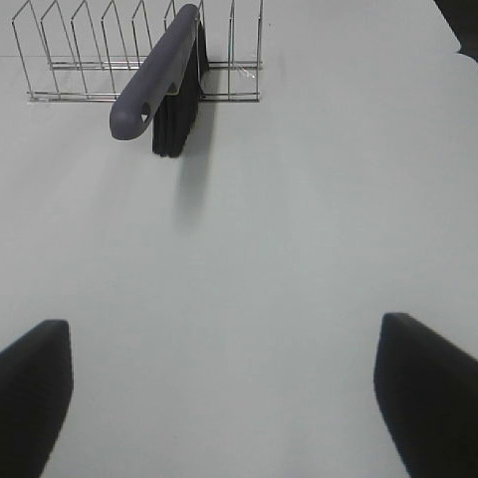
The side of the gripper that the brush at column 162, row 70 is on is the left.
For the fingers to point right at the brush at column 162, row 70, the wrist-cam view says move up.
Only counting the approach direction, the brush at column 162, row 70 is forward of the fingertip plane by 14.9 inches.
